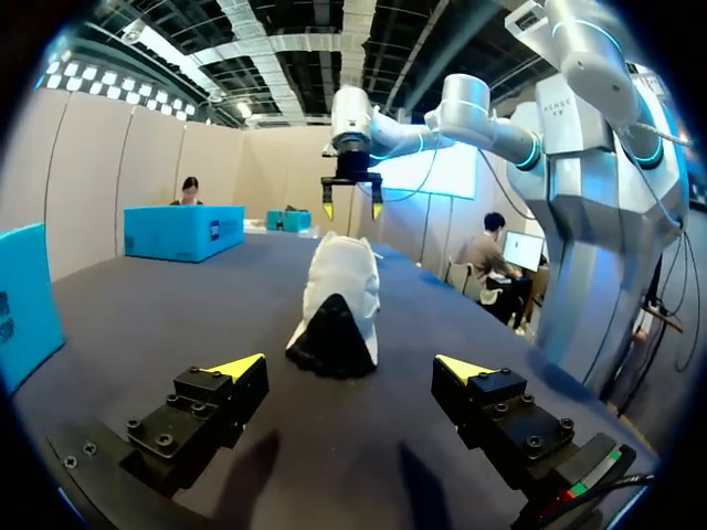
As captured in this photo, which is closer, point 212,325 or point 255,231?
point 212,325

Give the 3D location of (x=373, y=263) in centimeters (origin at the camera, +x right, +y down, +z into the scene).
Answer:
(2.0, -0.7, 21.0)

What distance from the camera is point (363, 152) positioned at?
442mm

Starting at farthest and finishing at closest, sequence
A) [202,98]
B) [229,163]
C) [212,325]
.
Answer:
[202,98] → [229,163] → [212,325]

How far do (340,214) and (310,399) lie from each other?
2.397 m

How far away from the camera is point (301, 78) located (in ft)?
13.020

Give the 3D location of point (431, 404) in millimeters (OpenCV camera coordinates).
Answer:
(70, 117, 171)

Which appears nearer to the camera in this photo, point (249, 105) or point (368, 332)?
point (368, 332)

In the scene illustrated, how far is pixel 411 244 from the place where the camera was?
2282mm

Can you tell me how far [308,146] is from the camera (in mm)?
2310

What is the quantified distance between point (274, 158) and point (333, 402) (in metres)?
2.771

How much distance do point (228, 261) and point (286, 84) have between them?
17.529 ft

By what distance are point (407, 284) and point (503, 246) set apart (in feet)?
8.171

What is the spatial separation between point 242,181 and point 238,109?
166.95 inches

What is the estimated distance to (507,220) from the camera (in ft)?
7.554

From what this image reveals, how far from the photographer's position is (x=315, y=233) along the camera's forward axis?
6.558 ft

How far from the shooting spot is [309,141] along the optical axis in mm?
2296

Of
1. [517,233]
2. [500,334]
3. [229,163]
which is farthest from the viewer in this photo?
[229,163]

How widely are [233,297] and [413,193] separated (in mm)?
2119

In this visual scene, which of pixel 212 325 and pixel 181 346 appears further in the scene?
pixel 212 325

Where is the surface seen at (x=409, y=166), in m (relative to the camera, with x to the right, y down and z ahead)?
(0.521, -0.945, 1.920)

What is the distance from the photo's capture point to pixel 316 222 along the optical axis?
2491mm

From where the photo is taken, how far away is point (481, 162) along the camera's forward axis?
2.079m
